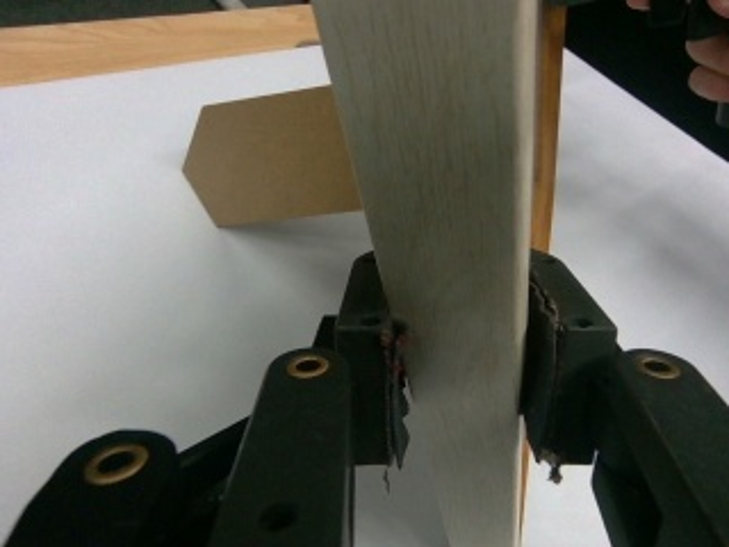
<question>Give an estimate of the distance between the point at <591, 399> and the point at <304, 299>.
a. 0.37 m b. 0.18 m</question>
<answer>b.</answer>
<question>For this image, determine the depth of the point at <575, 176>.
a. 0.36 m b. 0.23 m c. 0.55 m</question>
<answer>a.</answer>
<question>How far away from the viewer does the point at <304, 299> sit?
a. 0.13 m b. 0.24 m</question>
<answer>b.</answer>
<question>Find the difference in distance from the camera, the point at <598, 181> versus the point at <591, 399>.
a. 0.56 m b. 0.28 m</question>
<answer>b.</answer>
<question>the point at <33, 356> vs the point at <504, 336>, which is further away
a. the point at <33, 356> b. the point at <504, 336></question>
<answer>a.</answer>
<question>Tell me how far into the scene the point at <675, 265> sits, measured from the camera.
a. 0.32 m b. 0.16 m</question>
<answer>a.</answer>
